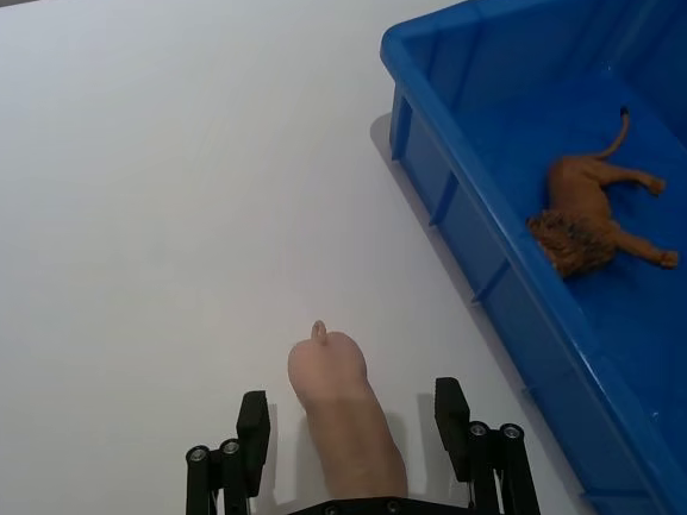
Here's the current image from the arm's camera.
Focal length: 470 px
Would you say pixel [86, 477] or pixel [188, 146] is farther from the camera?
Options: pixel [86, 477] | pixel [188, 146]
pixel [188, 146]
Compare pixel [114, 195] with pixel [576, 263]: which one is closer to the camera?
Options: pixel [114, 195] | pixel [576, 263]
pixel [576, 263]
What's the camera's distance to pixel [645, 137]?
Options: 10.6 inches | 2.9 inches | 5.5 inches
10.6 inches
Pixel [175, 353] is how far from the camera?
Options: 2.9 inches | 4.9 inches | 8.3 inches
8.3 inches
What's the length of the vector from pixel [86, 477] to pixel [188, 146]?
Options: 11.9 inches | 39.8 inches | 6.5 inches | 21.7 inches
6.5 inches
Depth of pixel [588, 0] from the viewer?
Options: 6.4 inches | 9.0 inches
9.0 inches
